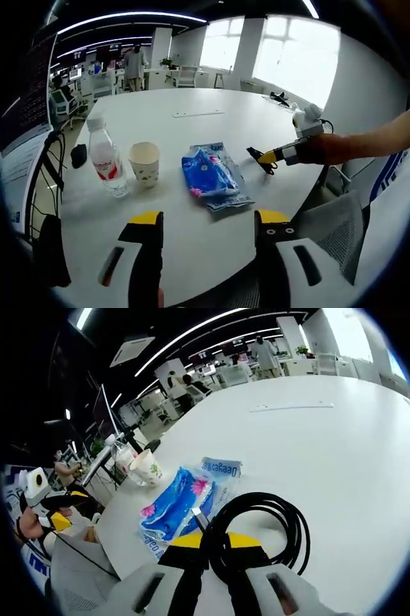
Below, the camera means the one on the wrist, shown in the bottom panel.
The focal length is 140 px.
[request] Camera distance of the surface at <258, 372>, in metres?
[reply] 2.215
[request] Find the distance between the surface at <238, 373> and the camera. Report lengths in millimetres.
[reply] 2119
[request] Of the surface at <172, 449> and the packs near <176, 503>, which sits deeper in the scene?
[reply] surface at <172, 449>
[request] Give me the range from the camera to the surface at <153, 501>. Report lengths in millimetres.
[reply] 294
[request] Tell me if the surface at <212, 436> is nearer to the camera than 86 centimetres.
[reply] yes
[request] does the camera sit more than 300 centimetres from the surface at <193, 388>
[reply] no
